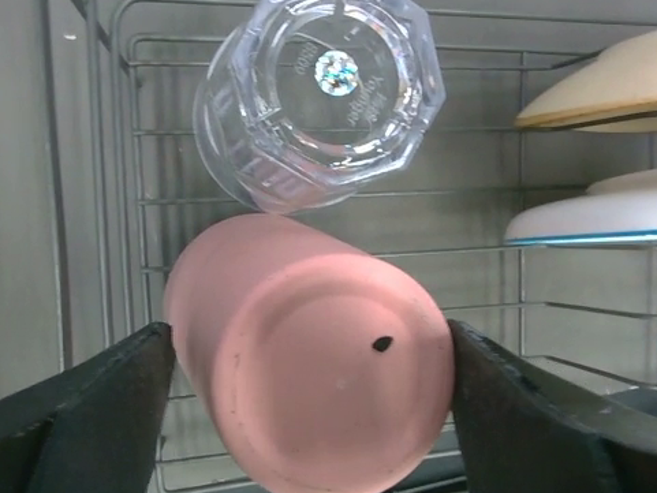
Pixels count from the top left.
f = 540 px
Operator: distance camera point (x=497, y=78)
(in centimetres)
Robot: 29.7cm
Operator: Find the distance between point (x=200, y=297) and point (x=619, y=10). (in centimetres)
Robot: 30.2cm
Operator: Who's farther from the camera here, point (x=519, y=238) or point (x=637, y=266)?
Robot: point (x=637, y=266)
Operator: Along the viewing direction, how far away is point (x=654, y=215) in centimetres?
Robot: 15.6cm
